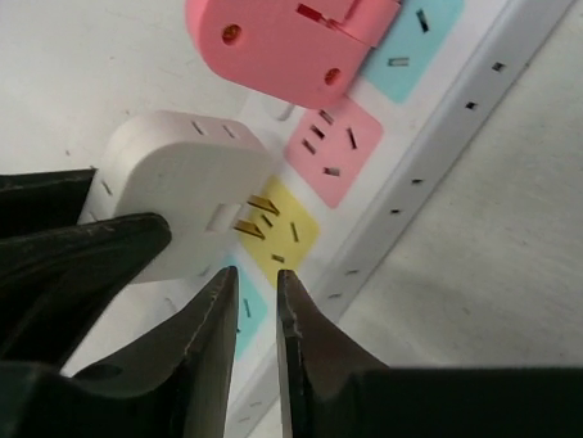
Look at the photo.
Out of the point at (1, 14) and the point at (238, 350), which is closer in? the point at (238, 350)
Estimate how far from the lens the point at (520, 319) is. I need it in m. 0.161 metres
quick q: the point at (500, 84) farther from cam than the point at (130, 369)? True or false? true
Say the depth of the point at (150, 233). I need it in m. 0.158 metres
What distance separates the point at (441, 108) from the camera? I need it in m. 0.152 metres
